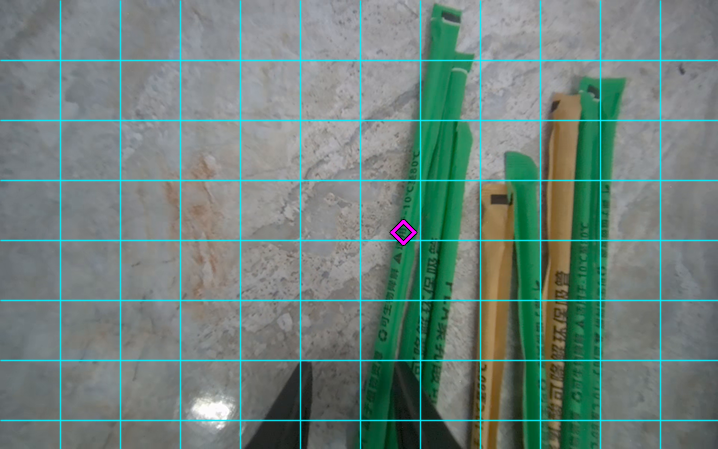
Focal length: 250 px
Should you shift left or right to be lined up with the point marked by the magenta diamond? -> Right.
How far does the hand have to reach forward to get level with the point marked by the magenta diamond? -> 3 cm.
